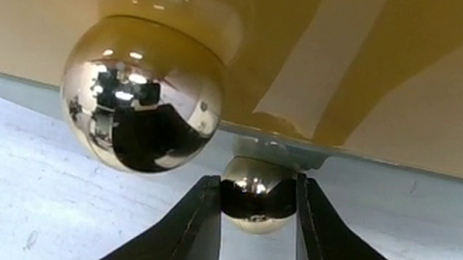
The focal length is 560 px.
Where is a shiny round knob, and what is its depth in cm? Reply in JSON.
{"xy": [142, 86], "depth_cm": 7.4}
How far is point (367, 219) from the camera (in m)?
0.200
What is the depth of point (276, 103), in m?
0.096
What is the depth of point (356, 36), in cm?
7.2
